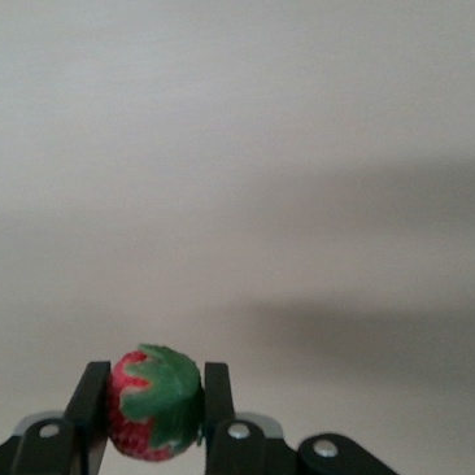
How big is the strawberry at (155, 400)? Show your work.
True size ≈ 3.0 cm
Edge pixels: (155, 345), (155, 461)
Size in the image = 461 − 345 = 116 px
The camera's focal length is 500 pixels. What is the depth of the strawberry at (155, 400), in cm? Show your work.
Depth = focal length × true size ÷ size in the image = 500 × 3.0 ÷ 116 = 12.9 cm
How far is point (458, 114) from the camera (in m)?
0.202
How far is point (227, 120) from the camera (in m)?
0.225
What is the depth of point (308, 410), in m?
0.243
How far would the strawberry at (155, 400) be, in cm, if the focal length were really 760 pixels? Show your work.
Depth = focal length × true size ÷ size in the image = 760 × 3.0 ÷ 116 = 19.7 cm
